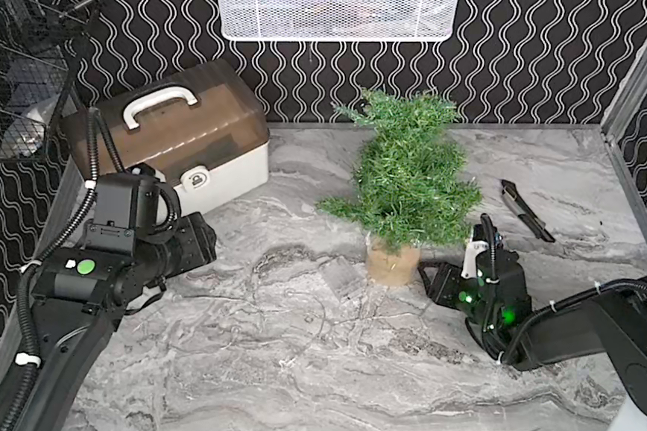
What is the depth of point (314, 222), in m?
1.071
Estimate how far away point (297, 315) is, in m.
0.950
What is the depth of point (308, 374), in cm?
89.0
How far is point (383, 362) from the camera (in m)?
0.899
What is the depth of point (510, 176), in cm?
115.5
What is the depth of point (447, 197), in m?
0.790
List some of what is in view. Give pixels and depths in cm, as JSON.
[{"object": "small green christmas tree", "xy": [412, 190], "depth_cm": 76.1}, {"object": "black grey utility knife", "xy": [513, 200], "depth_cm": 108.7}]
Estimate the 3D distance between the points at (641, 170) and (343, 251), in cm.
67.2
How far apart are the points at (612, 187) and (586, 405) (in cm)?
47.0
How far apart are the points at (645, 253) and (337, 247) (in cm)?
57.3
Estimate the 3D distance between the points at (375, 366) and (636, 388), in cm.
43.7
